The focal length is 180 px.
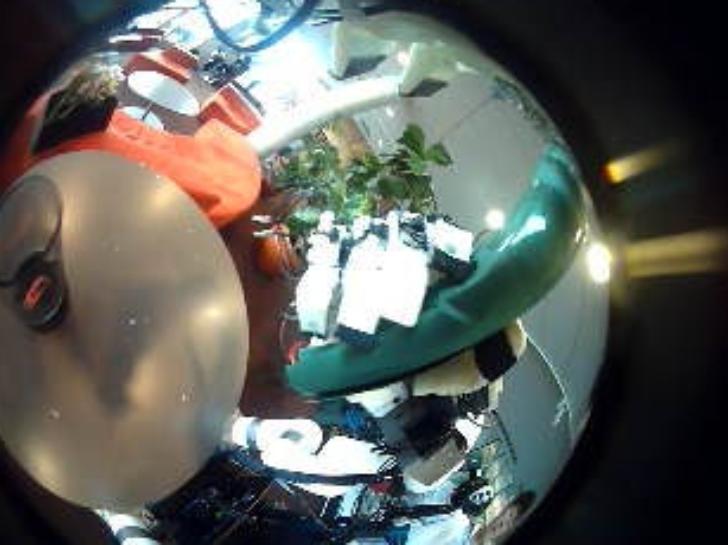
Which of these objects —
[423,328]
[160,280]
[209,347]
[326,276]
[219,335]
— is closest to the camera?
[423,328]

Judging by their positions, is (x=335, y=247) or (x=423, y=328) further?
(x=335, y=247)

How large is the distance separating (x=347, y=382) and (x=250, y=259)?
2.116 metres

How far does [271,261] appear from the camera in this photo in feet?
5.777

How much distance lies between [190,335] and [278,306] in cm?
190.6

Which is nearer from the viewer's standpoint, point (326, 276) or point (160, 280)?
point (326, 276)

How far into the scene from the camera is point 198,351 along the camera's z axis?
0.905ft

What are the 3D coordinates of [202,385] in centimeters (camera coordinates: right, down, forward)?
(-36.9, 27.5, 24.9)

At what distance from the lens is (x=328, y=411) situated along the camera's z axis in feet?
6.785

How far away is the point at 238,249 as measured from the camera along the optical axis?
160.0cm

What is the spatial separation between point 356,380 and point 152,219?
0.593 m

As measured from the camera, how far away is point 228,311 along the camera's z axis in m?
0.436

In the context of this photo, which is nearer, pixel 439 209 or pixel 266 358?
pixel 266 358

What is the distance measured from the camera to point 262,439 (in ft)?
0.857

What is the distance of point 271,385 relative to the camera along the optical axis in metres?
1.387

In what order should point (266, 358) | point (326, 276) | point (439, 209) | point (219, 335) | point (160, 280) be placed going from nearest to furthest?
point (326, 276) → point (160, 280) → point (219, 335) → point (266, 358) → point (439, 209)

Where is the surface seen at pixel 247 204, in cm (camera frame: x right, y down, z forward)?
(-104.6, -70.7, 142.8)

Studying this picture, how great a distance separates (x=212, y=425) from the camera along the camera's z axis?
8.62 inches

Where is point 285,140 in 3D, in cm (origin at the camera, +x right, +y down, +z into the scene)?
(-101.8, -217.2, 234.8)

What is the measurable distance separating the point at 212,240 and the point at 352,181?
6.036 feet

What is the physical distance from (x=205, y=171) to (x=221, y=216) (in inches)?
18.08

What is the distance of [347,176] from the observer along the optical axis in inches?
80.00

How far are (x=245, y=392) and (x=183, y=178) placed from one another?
5.278 ft
